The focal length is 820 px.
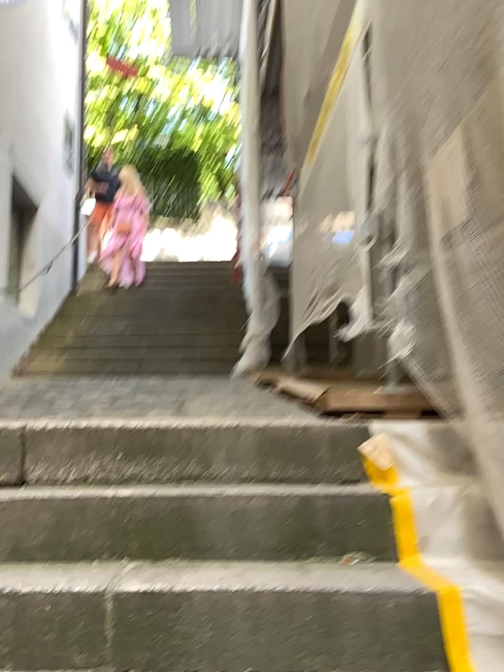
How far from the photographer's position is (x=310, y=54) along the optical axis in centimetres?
436

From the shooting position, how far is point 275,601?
1657 millimetres

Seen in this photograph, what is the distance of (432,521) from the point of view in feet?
6.47

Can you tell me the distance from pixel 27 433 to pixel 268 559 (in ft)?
2.56

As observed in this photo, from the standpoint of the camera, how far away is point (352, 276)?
326 centimetres

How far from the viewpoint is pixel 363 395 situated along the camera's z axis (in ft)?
8.28

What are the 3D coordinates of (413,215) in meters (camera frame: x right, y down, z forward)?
(0.45, -0.33, 2.26)

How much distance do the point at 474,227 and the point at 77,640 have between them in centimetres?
121

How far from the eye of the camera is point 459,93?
1865 millimetres

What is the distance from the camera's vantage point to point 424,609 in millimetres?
1649

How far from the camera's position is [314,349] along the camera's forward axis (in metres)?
4.46

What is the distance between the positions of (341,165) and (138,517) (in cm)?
214

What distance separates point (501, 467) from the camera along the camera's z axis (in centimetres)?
166

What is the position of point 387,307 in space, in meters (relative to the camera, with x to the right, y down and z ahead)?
(0.43, -0.09, 2.60)

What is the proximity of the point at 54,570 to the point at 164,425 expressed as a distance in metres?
0.58

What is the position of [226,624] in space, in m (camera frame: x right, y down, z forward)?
(-0.05, 0.58, 1.65)
